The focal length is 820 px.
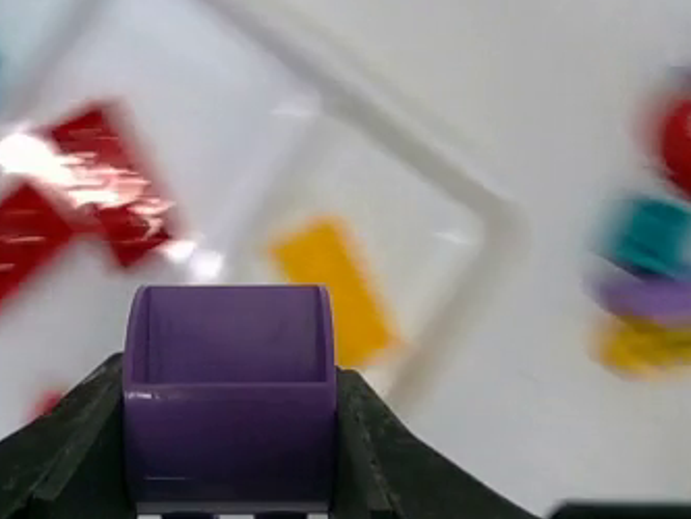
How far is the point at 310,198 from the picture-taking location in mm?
363

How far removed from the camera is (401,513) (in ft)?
0.259

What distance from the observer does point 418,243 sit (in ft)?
1.248

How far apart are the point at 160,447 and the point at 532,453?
0.317m

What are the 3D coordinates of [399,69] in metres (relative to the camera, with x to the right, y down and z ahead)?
(0.024, -0.086, 0.378)

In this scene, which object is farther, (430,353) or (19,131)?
(430,353)

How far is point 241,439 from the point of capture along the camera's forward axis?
119 millimetres

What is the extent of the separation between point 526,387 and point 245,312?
0.293m

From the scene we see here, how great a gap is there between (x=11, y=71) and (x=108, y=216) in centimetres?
7.1

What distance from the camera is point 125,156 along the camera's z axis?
1.060 feet

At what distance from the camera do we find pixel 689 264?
40.5 cm

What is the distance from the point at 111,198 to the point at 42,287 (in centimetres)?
4.8

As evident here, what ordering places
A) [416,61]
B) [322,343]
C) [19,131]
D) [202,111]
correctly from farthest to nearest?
1. [416,61]
2. [202,111]
3. [19,131]
4. [322,343]

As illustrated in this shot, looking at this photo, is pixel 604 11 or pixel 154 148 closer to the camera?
pixel 154 148

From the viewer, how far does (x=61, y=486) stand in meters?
0.084

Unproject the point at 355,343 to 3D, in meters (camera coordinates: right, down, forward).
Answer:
(0.004, 0.036, 0.349)

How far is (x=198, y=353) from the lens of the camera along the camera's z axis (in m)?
0.130

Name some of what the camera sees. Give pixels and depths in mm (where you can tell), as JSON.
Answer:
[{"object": "yellow brick", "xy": [333, 285]}, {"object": "purple brick", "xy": [229, 391], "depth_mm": 118}]
